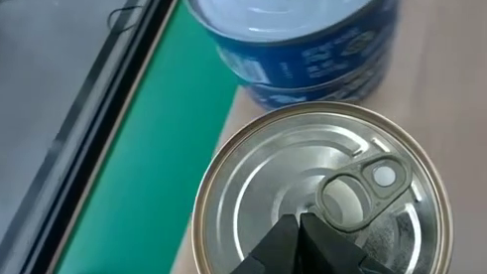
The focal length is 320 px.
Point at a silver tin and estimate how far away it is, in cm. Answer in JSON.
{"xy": [320, 159], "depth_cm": 11.4}
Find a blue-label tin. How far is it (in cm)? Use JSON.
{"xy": [299, 36], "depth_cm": 10.0}
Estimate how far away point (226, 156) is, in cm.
11.4
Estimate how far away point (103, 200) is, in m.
0.35
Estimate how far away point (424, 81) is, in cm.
14.9
